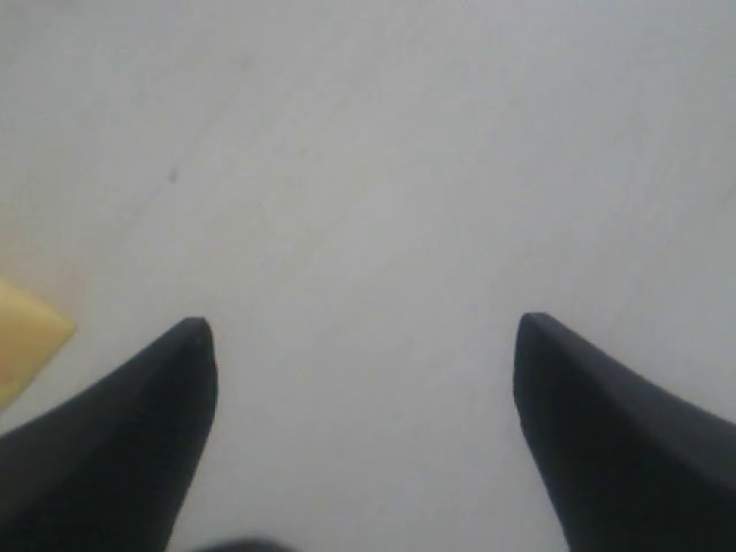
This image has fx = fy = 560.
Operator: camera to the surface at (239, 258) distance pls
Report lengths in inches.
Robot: roughly 7.4 in
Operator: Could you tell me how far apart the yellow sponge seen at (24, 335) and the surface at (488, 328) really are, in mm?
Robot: roughly 147 mm
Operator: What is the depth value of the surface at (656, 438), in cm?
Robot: roughly 7.8 cm
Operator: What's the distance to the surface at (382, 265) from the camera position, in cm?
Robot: roughly 19.5 cm
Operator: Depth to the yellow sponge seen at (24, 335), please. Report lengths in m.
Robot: roughly 0.170 m
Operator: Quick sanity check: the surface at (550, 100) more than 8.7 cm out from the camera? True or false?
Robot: true
